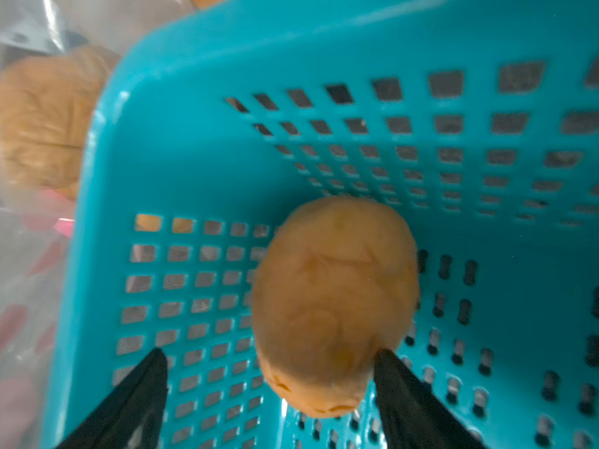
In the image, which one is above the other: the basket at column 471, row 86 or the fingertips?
The basket at column 471, row 86.
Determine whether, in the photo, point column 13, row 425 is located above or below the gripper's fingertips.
Below.
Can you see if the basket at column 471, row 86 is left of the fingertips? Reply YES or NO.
NO.
